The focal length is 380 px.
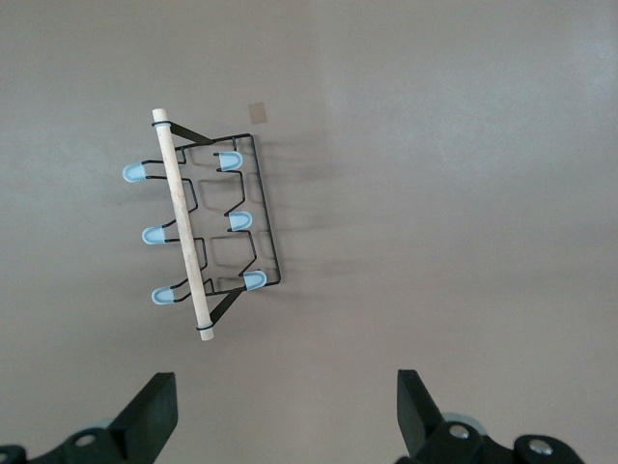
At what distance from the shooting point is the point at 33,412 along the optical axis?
62.4 centimetres

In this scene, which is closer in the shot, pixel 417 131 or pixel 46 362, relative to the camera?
pixel 417 131

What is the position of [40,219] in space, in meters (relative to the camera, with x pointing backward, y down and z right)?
(-0.579, -0.025, -0.425)

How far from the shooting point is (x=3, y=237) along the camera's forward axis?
0.585 metres

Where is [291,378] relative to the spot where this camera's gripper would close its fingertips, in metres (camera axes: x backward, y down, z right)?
(-0.439, 0.167, -0.023)

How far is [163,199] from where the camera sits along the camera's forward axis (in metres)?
0.570

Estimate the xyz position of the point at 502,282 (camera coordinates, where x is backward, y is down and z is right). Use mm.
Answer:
(-571, 71, 292)

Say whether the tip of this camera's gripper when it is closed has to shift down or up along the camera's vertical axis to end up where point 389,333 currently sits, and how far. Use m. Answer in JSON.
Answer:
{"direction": "down", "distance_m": 0.090}

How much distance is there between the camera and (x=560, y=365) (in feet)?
1.925

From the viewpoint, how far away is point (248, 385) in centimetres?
60.8

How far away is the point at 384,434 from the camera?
613 mm

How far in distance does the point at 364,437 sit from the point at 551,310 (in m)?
0.360

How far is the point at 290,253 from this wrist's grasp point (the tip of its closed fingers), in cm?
41.3

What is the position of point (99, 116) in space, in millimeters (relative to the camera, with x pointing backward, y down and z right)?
(-555, -179, -317)

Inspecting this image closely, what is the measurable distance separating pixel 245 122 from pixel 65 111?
0.273m

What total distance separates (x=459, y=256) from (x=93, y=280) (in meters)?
0.573

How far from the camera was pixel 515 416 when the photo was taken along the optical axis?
60.1 centimetres

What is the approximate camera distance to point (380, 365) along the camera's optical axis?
0.596 m

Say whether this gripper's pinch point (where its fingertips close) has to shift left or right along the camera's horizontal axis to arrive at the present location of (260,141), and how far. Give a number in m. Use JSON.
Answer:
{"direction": "left", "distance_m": 0.066}

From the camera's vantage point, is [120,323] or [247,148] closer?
[247,148]

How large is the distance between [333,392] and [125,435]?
53.7cm

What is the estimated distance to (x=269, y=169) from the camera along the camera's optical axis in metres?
0.559

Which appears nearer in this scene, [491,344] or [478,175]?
[478,175]

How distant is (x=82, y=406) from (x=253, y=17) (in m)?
0.674

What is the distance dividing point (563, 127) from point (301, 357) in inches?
20.53
